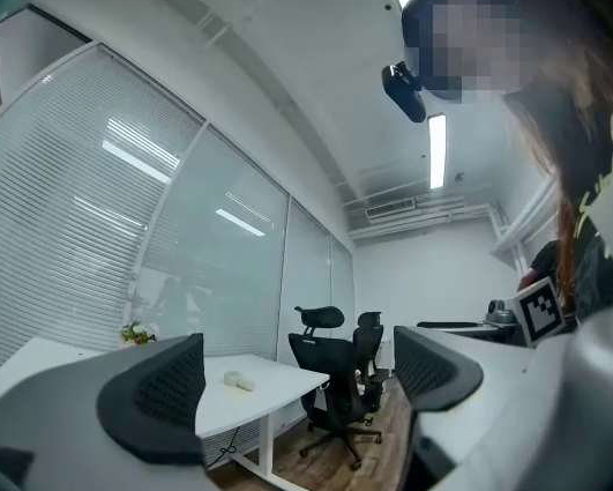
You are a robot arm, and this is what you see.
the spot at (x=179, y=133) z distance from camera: 0.88 m
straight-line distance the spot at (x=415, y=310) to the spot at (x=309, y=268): 2.29 m
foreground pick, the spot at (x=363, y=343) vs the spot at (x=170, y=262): the spot at (x=170, y=262)
